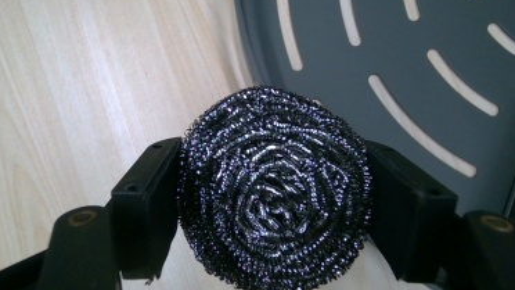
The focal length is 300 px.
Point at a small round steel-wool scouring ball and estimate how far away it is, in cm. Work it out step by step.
Position in the image: (273, 194)
Edges: (179, 192), (370, 192)
Span in the image = 370 - 179 = 191 px
Actual span ≈ 4.6 cm
Depth = focal length · actual span / span in the image = 300 · 4.6 / 191 = 7.2 cm
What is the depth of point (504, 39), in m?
0.19
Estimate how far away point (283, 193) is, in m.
0.07
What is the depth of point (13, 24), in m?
0.20
